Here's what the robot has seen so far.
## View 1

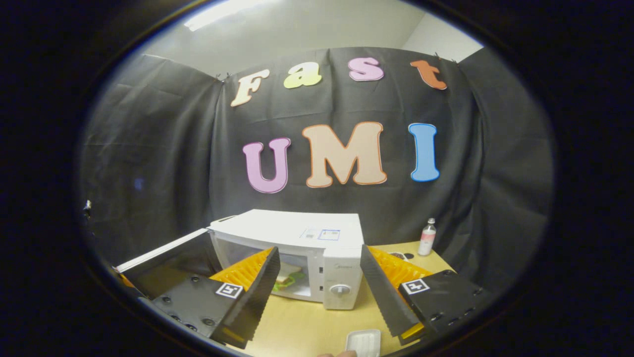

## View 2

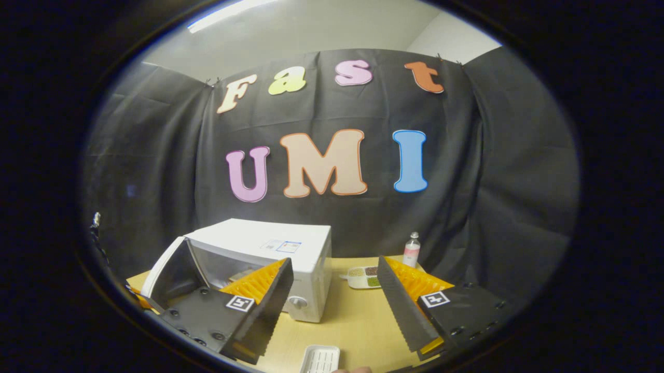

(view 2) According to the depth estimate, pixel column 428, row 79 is 60.1 cm from the camera.
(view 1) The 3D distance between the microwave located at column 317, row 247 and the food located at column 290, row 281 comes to 21.4 cm.
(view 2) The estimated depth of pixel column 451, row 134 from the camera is 61.5 cm.
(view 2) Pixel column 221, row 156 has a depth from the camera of 78.6 cm.
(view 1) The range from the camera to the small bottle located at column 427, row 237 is 51.6 cm.
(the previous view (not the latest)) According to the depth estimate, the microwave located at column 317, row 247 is 29.7 cm from the camera.
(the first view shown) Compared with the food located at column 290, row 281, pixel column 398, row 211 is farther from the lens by 30.5 cm.
